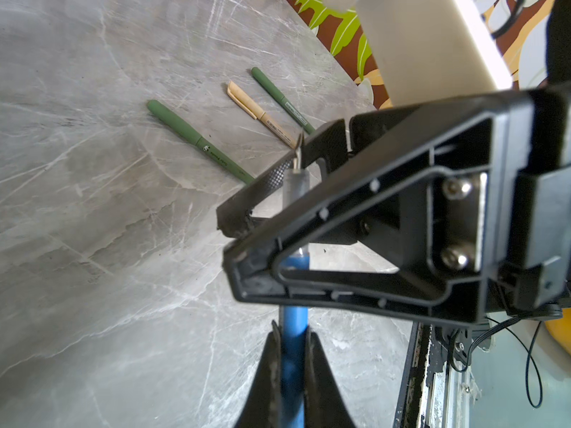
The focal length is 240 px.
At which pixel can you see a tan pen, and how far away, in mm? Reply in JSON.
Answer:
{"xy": [257, 113], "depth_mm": 327}

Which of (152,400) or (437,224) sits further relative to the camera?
(152,400)

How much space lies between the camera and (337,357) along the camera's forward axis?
25.9 centimetres

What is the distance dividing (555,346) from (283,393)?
801mm

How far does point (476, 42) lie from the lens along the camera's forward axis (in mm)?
80

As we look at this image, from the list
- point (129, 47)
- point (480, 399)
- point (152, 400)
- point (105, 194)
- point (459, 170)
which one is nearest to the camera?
point (459, 170)

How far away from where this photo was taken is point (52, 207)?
0.186 m

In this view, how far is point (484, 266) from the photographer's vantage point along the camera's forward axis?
0.070 meters

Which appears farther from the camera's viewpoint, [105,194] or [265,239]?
[105,194]

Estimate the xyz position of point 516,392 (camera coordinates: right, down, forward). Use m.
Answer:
(0.390, 0.283, 0.397)

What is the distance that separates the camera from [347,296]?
0.258ft

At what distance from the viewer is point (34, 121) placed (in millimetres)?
201

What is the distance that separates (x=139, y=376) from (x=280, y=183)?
0.169 meters

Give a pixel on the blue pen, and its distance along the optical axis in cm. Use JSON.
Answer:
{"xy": [293, 314], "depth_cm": 8.9}

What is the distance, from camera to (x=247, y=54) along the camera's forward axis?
0.376m

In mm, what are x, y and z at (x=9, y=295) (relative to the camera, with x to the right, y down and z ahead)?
(-177, 49, 159)

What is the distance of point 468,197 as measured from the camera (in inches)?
2.59

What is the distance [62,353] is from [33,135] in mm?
159

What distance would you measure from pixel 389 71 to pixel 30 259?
0.813 ft

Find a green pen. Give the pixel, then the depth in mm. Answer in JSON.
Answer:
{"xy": [195, 139], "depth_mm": 261}
